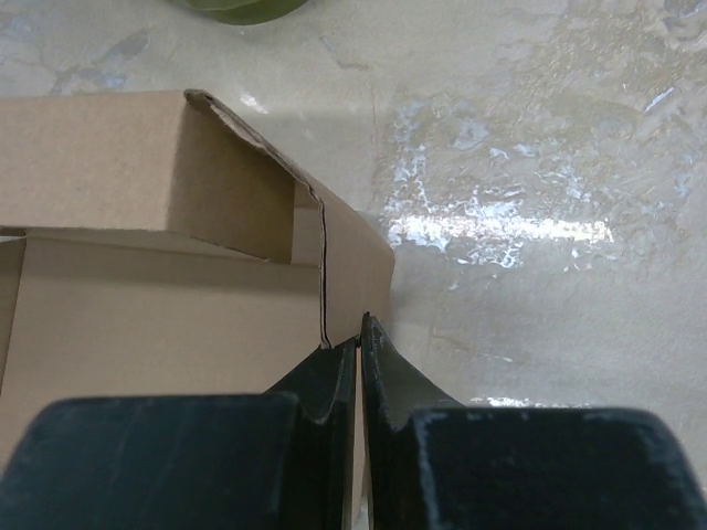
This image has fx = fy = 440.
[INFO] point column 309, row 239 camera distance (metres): 0.21
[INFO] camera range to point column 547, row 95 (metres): 0.20
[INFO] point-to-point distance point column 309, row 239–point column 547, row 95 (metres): 0.13
